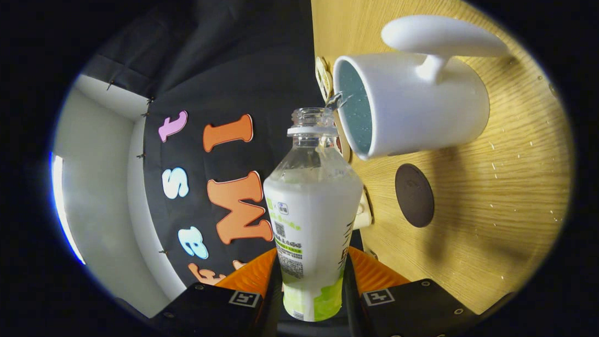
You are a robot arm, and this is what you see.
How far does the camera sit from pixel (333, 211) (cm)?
It's 8.3 cm away.
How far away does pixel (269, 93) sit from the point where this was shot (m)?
I'd say 0.805 m.
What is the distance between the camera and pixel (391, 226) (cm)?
It's roughly 29.4 cm from the lens.
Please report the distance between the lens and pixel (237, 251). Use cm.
Looks like 72.7 cm.
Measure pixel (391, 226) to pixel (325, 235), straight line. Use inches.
Approximately 10.9 in.
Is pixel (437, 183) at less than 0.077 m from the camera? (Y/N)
N
